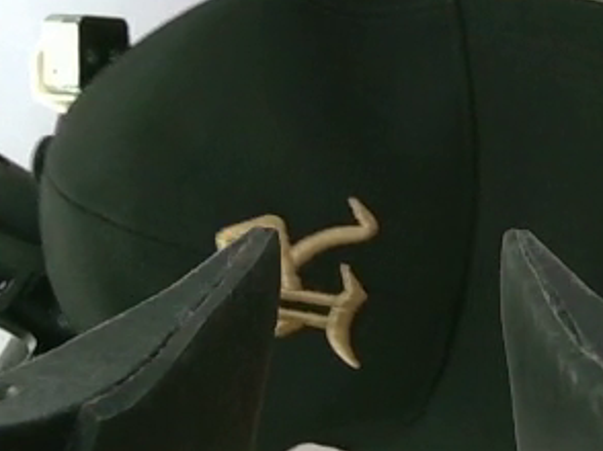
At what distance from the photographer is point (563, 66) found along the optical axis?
0.20 meters

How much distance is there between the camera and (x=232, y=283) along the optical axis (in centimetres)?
11.9

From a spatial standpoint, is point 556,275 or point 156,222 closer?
point 556,275

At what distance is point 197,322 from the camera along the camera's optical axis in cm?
10.3

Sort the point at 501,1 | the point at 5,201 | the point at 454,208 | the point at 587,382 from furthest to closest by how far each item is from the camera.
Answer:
the point at 5,201 > the point at 501,1 > the point at 454,208 > the point at 587,382

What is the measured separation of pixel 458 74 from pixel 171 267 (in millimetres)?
93

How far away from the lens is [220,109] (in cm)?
21.7

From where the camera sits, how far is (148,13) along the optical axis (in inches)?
33.45

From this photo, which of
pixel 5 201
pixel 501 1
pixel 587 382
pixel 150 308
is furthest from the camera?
pixel 5 201

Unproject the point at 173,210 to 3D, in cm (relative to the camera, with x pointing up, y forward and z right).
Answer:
(0.5, 21.8, -3.3)

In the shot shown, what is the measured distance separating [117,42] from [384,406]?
304mm

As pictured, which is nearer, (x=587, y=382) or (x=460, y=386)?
(x=587, y=382)

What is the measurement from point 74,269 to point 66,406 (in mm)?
173

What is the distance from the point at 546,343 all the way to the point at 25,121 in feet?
2.68

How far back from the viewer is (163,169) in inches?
8.63

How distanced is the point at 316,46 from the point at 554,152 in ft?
0.23

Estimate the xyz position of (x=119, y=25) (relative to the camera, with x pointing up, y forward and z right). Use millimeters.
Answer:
(112, 453, -100)

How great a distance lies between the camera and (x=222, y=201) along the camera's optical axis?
0.702 ft

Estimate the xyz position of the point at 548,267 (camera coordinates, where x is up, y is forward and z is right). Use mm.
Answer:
(-7, 119, 38)

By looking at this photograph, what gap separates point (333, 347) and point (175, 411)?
12.2 cm

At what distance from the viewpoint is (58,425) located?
67 millimetres

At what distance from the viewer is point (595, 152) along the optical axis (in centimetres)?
19.0

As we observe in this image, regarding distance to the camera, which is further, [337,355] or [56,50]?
[56,50]
